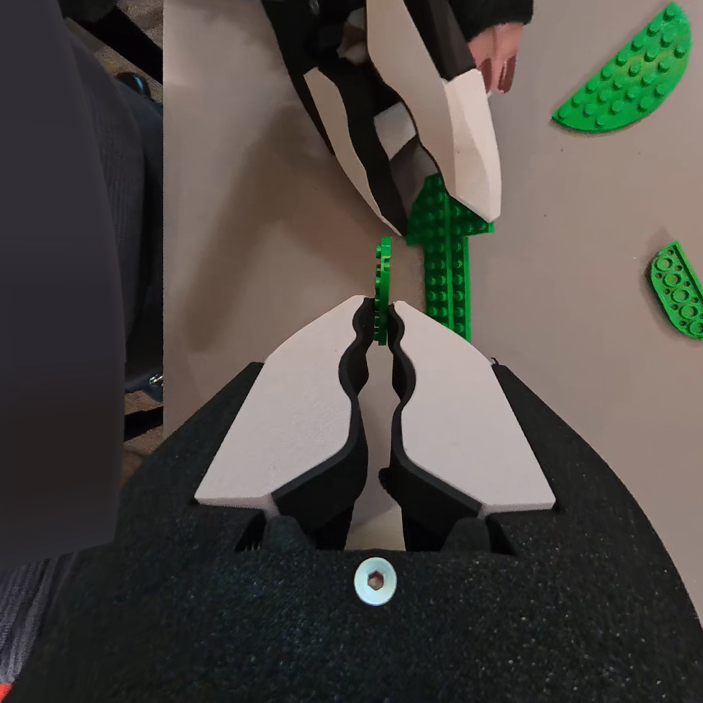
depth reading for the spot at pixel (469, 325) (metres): 0.184
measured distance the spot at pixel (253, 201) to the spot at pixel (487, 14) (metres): 0.185
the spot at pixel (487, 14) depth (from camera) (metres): 0.112
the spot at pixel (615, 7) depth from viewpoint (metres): 0.156
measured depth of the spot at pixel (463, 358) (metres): 0.095
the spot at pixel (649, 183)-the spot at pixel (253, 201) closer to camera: spot at pixel (649, 183)
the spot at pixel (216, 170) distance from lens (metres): 0.270
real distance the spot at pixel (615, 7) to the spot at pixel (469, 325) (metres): 0.168
